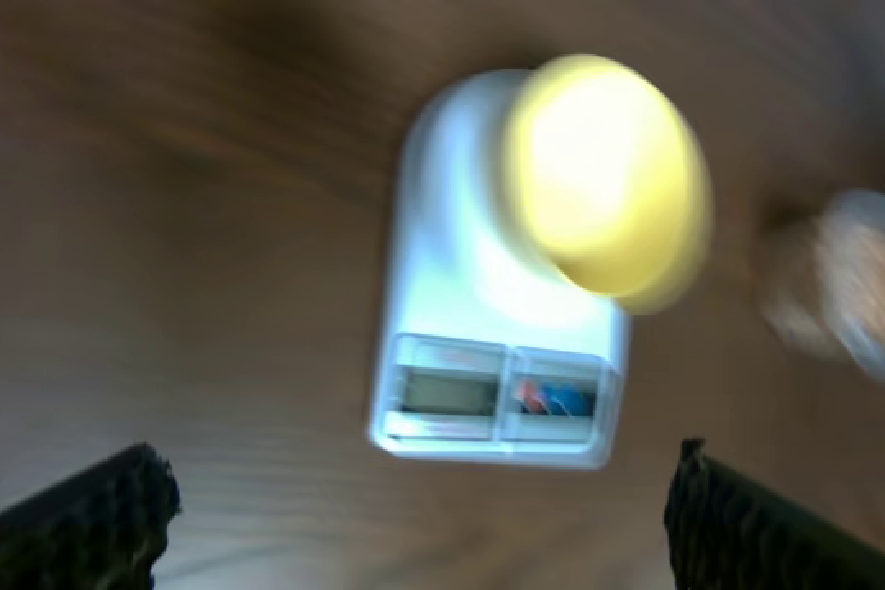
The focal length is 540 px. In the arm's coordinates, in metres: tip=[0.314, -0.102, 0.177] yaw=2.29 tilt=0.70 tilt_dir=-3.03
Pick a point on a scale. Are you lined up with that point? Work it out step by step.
Scale: at (503, 343)
Going straight down, the gripper lands at: (258, 397)
Error right in the image ≈ 0.129 m
Error up in the image ≈ 0.028 m
Image right, in the arm's axes = (cos(yaw), sin(yaw)) = (cos(2.29), sin(2.29)) = (-0.659, 0.752)
Image up, in the arm's axes = (-sin(yaw), cos(yaw)) = (-0.752, -0.659)
Move = error right × image right + error up × image up = 0.129 × (-0.659, 0.752) + 0.028 × (-0.752, -0.659) = (-0.106, 0.079) m
New position = tip + move = (0.314, -0.102) + (-0.106, 0.079) = (0.208, -0.023) m
Distance to move = √((-0.106)² + 0.079²) = 0.132 m
Lined up (within 0.02 m)? 0.132 ≥ 0.02, so no
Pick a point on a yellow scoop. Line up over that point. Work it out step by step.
Yellow scoop: at (605, 164)
Going straight down, the gripper lands at: (258, 397)
Error right in the image ≈ 0.180 m
Error up in the image ≈ 0.132 m
Image right, in the arm's axes = (cos(yaw), sin(yaw)) = (cos(2.29), sin(2.29)) = (-0.659, 0.752)
Image up, in the arm's axes = (-sin(yaw), cos(yaw)) = (-0.752, -0.659)
Move = error right × image right + error up × image up = 0.180 × (-0.659, 0.752) + 0.132 × (-0.752, -0.659) = (-0.218, 0.048) m
New position = tip + move = (0.314, -0.102) + (-0.218, 0.048) = (0.096, -0.054) m
Distance to move = √((-0.218)² + 0.048²) = 0.223 m
Lined up already (within 0.02 m)? 0.223 ≥ 0.02, so no
